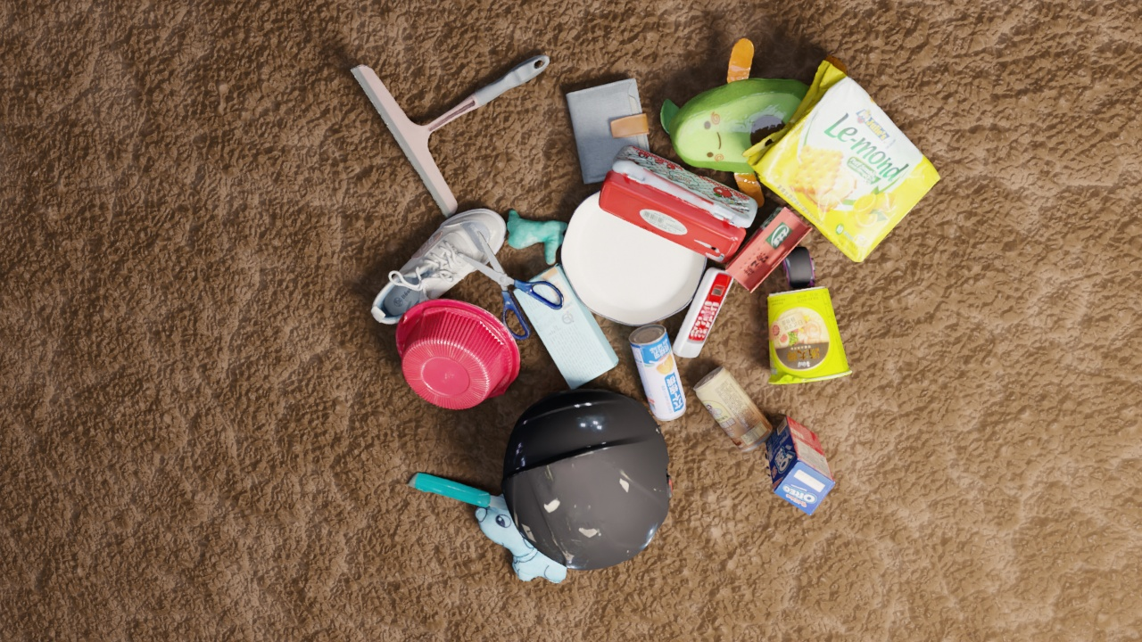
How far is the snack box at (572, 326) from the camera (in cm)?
120.1
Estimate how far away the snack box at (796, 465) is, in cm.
109.0
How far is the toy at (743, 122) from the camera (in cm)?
108.8
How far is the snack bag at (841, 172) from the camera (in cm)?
104.7
